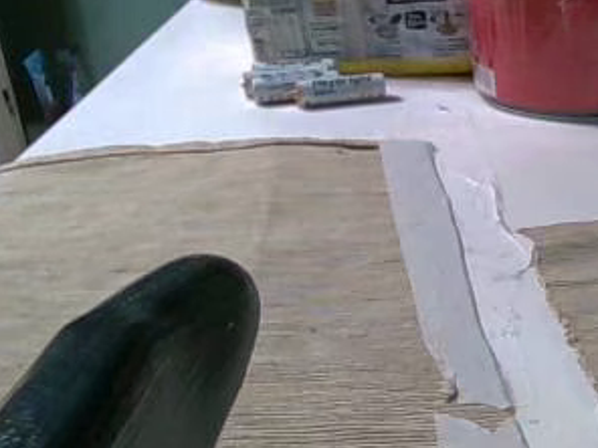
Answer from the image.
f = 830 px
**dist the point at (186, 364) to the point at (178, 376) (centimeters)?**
Around 0.2 cm.

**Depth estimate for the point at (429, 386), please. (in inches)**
The point at (429, 386) sits about 8.0 in away.

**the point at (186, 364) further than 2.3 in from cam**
yep

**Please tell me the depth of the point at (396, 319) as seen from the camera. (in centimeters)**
About 23.2 cm from the camera.

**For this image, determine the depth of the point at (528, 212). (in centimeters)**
Roughly 28.9 cm.

